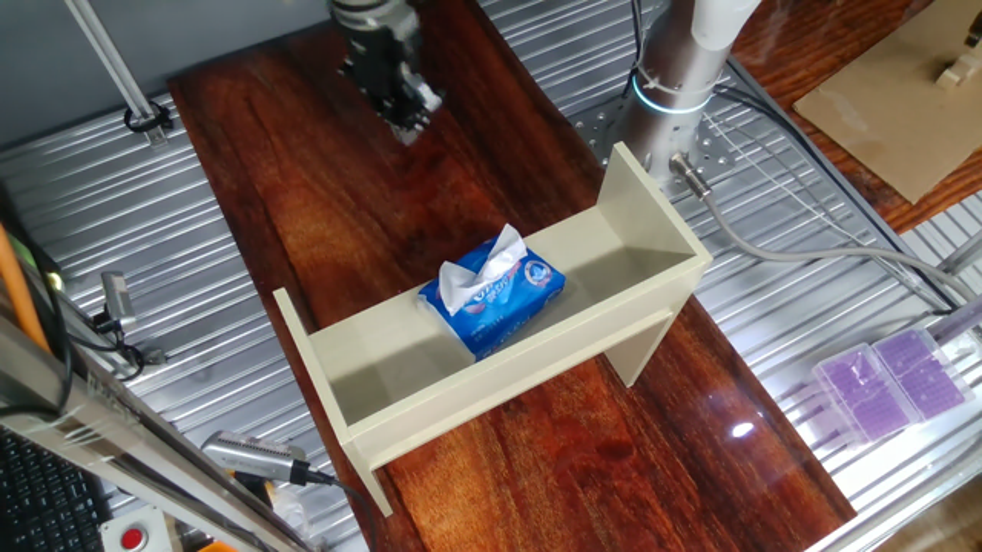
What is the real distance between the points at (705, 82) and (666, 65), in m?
0.066
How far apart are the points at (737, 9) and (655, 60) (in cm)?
13.8
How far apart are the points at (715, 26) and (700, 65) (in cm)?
7.7
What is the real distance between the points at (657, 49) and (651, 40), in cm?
2.0
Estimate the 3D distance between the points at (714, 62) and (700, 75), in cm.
2.6
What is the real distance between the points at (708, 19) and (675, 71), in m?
0.112
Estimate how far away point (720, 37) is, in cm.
94.8
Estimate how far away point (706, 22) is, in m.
0.908
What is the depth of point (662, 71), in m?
1.020
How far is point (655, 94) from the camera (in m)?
1.059
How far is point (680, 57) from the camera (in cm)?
98.4
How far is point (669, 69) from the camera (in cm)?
101.0
